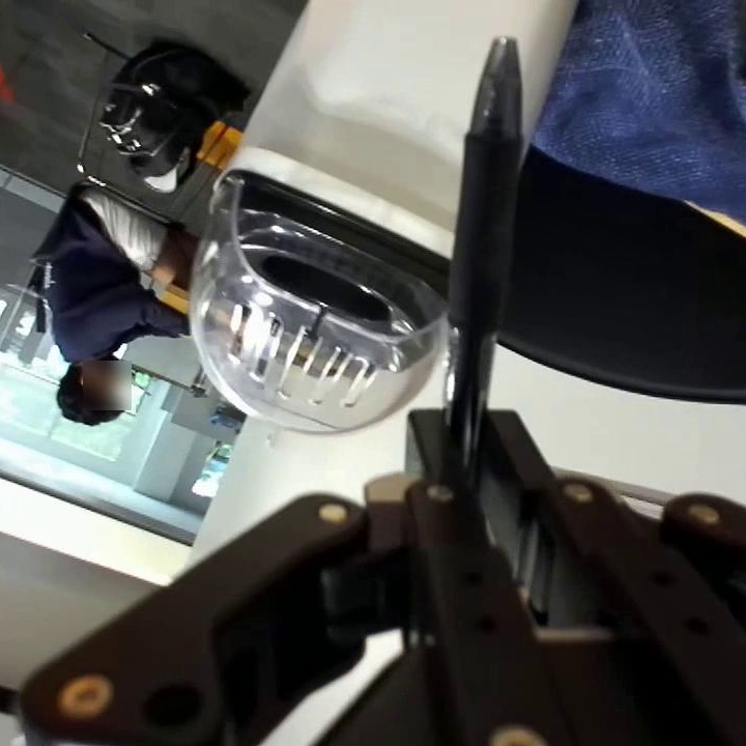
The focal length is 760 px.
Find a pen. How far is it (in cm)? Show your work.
Pixel: (491, 197)
Opposite edges: (452, 261), (509, 268)
Size in pixels = √((509 - 452)² + (268 - 261)²) = 57 px
Physical size ≈ 1.1 cm
Distance from the camera = focal length · physical size / size in pixels = 760 · 1.1 / 57 = 14.7 cm
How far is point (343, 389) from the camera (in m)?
0.335
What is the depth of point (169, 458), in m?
5.213
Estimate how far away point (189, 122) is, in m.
2.524
